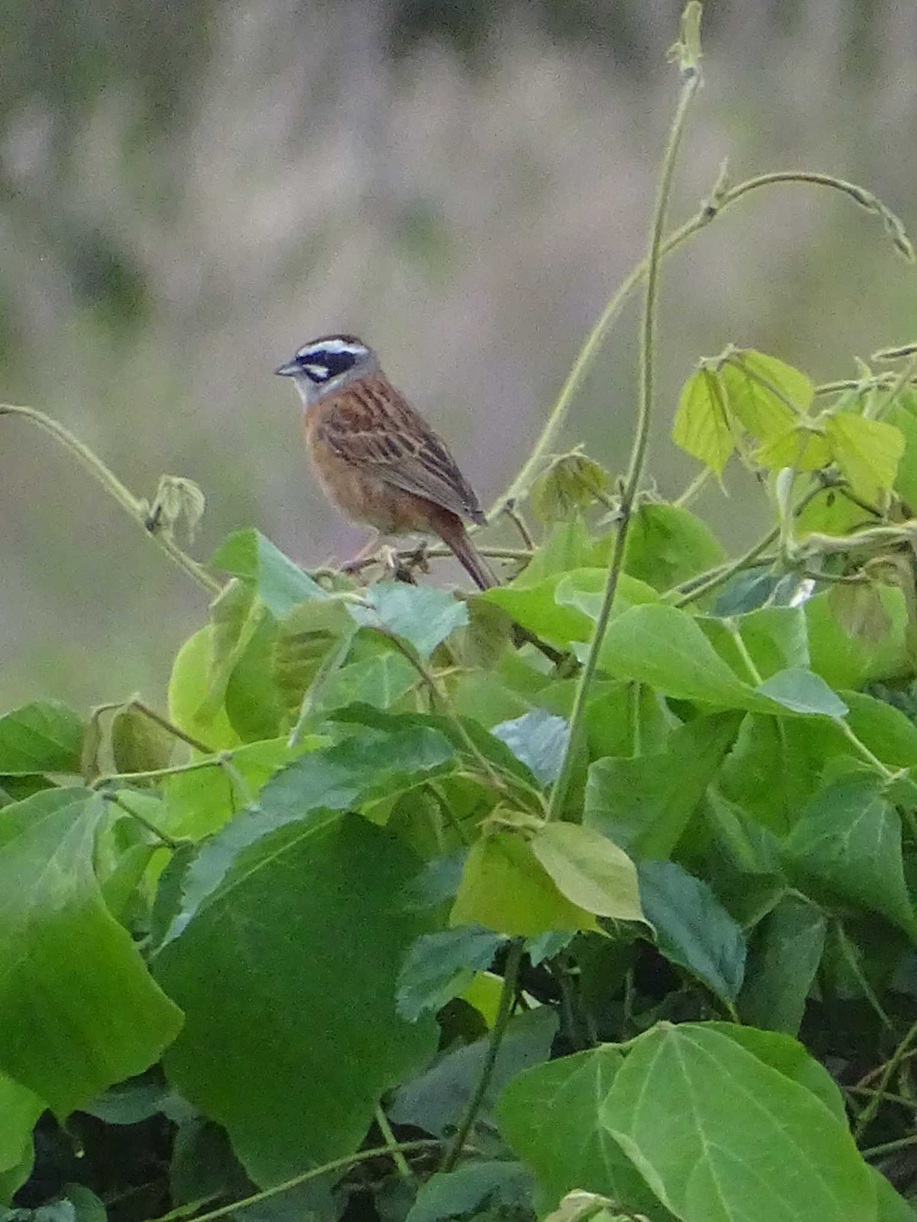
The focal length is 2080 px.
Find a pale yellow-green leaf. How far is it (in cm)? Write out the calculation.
Pixel: (513, 891)
Endpoints: (465, 867), (593, 929)
Span in pixels = √((593 - 465)² + (929 - 867)²) = 142 px
Actual span ≈ 6.0 cm
Depth = focal length × actual span / span in pixels = 2080 × 6.0 / 142 = 87.9 cm
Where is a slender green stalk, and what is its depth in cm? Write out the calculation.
Pixel: (637, 444)
Endpoints: (557, 817), (686, 10)
Span in pixels = √((686 - 557)² + (817 - 10)²) = 817 px
Actual span ≈ 35.2 cm
Depth = focal length × actual span / span in pixels = 2080 × 35.2 / 817 = 89.6 cm
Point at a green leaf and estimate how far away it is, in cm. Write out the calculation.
Pixel: (291, 980)
Endpoints: (265, 1182), (328, 811)
Span in pixels = √((328 - 265)² + (1182 - 811)²) = 376 px
Actual span ≈ 16.8 cm
Depth = focal length × actual span / span in pixels = 2080 × 16.8 / 376 = 92.9 cm
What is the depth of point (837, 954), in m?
0.95
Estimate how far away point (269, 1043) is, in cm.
93.2
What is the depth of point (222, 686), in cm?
105.7
